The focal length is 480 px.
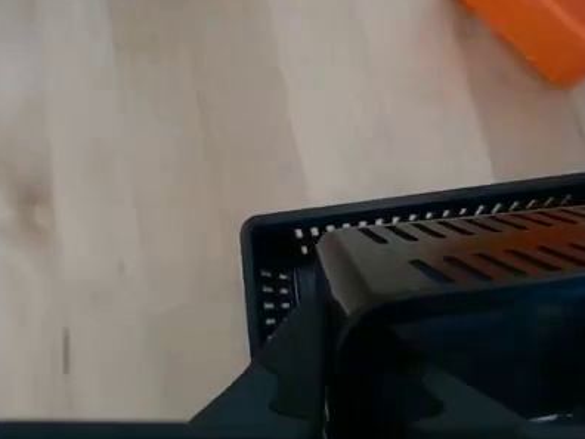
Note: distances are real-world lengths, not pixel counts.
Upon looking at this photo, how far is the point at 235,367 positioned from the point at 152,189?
0.352ft

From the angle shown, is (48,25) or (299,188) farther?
(48,25)

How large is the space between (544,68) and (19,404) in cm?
32.8

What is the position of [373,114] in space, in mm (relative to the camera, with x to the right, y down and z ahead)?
(43, -56, 260)

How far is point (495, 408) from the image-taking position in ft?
0.197

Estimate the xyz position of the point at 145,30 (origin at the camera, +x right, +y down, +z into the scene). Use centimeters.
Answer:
(-8.8, -11.3, 28.6)

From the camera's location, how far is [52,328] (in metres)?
0.256

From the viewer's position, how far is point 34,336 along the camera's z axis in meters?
0.256

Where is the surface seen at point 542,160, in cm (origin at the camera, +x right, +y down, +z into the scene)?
(12.6, -3.0, 24.5)

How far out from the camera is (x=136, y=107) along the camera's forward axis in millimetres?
277

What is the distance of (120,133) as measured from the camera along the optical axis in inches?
10.82

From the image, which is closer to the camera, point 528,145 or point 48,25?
point 528,145

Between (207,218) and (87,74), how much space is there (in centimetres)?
11.8

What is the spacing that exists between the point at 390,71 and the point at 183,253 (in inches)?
5.87

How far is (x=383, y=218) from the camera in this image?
0.657ft

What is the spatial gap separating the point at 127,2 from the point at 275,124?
12.4cm

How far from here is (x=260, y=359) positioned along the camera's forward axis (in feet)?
0.235

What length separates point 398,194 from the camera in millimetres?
249

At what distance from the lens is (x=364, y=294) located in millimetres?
81

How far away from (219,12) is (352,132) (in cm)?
10.9

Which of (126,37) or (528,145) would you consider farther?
(126,37)
